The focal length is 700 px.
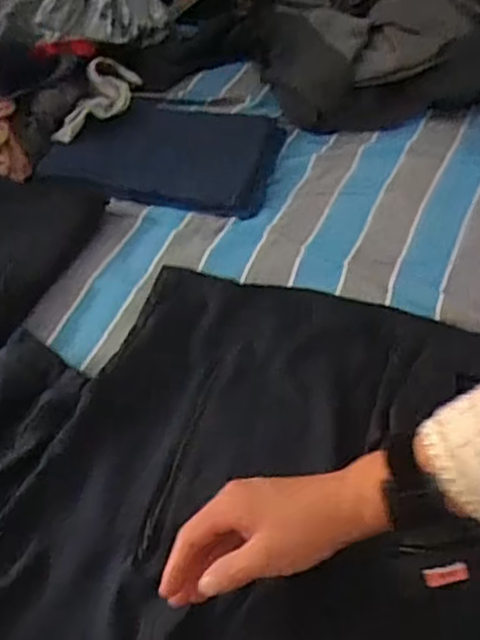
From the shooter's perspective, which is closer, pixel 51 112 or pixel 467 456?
pixel 467 456

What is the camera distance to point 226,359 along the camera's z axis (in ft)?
2.292

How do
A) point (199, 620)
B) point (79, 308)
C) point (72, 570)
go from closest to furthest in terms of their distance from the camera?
point (199, 620) → point (72, 570) → point (79, 308)

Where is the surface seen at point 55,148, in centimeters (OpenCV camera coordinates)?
(-23.8, -22.1, 90.9)

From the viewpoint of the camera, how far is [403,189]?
877 millimetres

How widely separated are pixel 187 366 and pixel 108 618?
0.250 meters

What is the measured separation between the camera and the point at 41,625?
1.713ft

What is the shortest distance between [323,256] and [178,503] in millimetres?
335

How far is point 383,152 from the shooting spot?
94.3 cm

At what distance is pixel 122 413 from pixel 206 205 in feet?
1.063

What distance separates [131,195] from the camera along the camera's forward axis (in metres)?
0.868

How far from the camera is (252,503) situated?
17.66 inches

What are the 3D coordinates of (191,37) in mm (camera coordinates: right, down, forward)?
(-75, -433, 1084)

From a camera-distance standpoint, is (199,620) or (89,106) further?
(89,106)

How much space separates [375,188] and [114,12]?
439 mm

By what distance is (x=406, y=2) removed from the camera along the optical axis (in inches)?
37.64

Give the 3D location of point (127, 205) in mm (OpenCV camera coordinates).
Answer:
(-138, -141, 860)

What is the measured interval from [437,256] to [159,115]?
42.3 cm

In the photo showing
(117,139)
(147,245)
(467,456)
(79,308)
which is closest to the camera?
(467,456)

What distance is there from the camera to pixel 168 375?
685mm

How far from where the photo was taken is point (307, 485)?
0.454 meters

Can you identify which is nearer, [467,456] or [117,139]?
[467,456]

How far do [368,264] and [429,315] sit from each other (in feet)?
0.319
